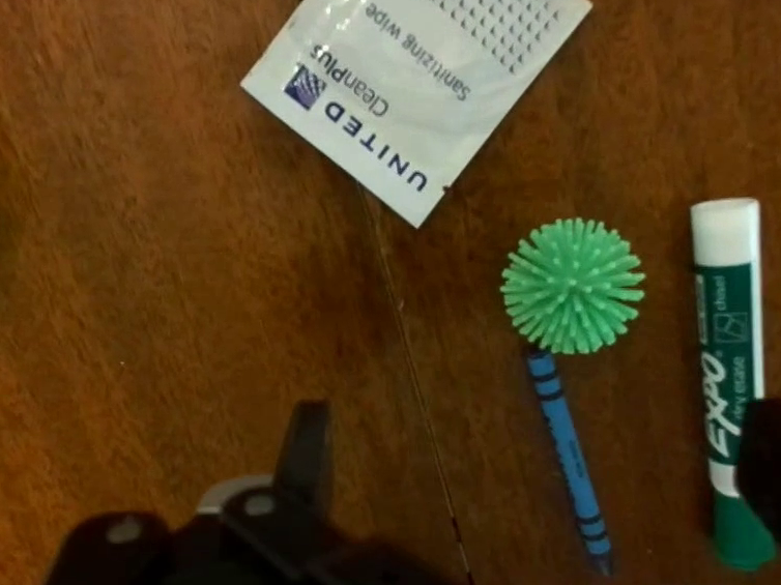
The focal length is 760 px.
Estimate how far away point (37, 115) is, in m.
0.215
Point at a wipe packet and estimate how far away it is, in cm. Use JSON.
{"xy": [416, 71], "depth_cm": 21.5}
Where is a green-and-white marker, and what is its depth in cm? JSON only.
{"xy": [732, 361], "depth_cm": 22.9}
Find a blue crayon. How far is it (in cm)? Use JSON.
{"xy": [570, 455], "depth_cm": 23.7}
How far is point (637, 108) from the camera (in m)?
0.225
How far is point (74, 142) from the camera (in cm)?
21.7
